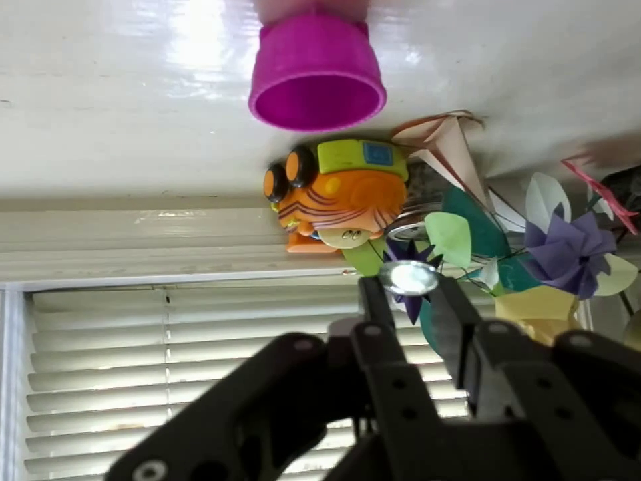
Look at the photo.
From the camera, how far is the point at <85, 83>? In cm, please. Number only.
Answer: 24.8
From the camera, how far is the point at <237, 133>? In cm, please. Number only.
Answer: 32.0
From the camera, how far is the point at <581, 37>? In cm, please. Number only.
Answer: 23.3
